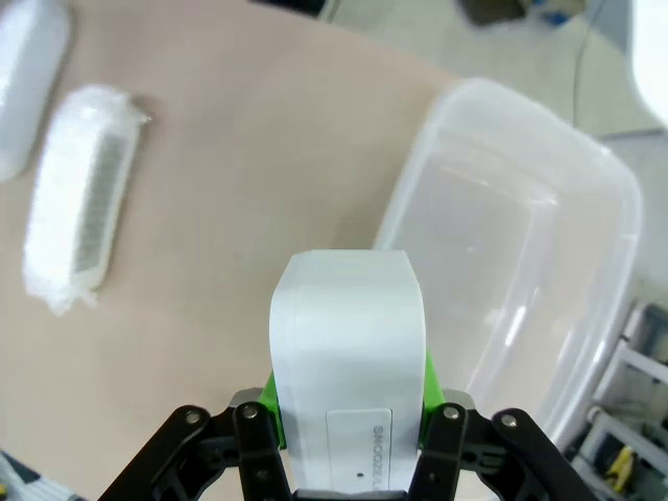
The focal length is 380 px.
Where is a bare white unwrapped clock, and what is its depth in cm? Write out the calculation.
Position in the image: (350, 346)
Edge pixels: (273, 372), (424, 372)
Size in pixels = 424 - 273 = 151 px
True size: about 4.3 cm
Depth = focal length * true size / size in pixels = 380 * 4.3 / 151 = 10.8 cm
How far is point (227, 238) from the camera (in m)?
0.32
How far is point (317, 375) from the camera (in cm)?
10.3
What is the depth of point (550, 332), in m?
0.33
